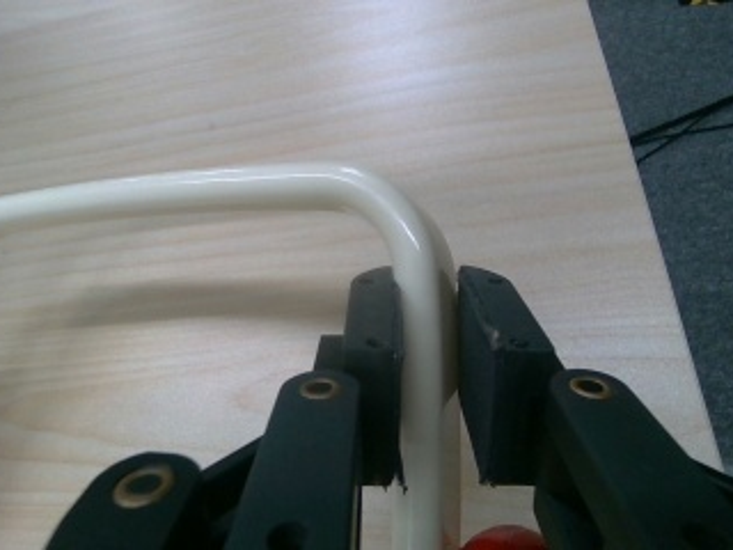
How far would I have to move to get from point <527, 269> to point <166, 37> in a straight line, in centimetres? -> 21.9 centimetres
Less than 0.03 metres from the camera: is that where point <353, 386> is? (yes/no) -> No
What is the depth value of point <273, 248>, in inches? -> 7.0 inches
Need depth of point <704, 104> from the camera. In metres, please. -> 0.910 metres
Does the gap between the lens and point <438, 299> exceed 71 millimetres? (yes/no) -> Yes
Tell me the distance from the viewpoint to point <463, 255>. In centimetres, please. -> 15.8 centimetres
